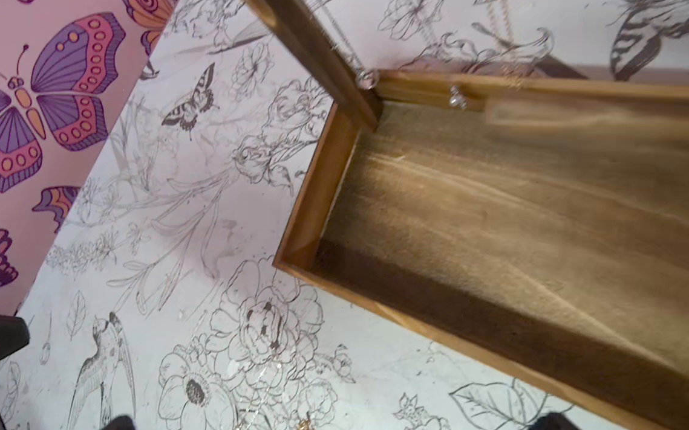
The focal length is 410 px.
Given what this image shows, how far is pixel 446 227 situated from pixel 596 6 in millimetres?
166

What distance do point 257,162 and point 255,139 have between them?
0.078 feet

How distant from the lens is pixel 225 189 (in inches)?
15.27

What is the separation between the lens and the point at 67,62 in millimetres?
532

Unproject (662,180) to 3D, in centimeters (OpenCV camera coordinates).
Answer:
(16.9, -1.7, 22.1)

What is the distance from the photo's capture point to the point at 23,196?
0.543 metres

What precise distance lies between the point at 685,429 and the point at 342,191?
0.752 ft

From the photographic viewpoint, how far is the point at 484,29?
303 millimetres

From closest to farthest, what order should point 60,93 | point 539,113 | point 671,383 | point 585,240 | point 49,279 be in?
point 671,383 < point 585,240 < point 539,113 < point 49,279 < point 60,93

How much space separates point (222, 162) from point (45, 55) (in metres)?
0.320

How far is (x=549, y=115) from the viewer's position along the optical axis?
252 millimetres

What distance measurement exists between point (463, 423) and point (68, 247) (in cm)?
48.9

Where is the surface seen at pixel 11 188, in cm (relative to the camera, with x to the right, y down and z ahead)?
(-44.2, -3.4, 52.8)

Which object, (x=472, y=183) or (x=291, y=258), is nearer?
(x=472, y=183)

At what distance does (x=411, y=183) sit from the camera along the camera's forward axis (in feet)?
0.956

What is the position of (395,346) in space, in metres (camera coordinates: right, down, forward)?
(0.032, 0.079, 0.267)

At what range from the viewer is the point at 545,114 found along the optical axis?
251 mm

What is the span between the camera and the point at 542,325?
0.748 feet

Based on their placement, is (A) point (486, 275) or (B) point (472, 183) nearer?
(A) point (486, 275)

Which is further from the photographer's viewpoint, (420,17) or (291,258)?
(420,17)

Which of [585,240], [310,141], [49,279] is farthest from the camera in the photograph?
[49,279]

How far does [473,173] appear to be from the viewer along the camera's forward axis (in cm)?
27.2

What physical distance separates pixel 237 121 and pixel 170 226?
0.121 m
